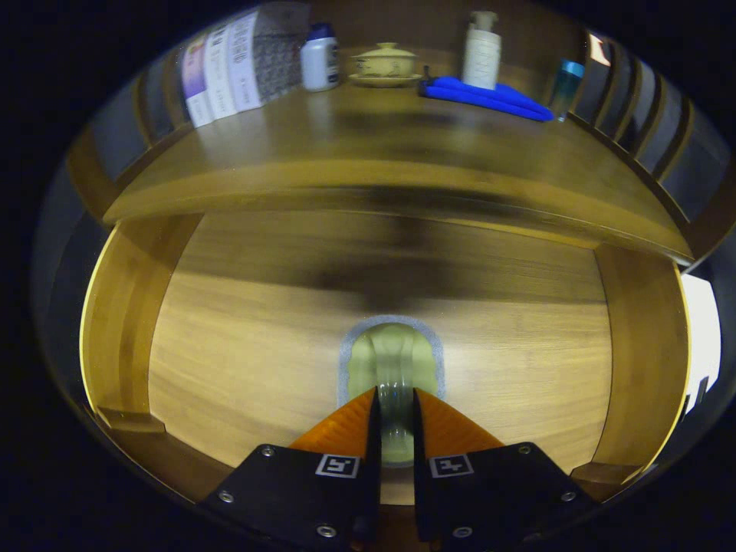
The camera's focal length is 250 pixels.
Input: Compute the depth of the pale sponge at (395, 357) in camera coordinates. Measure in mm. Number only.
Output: 151
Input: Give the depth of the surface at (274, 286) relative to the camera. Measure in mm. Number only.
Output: 205
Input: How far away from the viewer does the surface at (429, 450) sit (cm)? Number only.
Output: 7
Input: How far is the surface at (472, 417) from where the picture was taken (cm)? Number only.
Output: 14
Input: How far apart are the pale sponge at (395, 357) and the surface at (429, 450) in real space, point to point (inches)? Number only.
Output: 3
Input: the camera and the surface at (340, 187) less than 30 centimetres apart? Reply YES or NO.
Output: YES
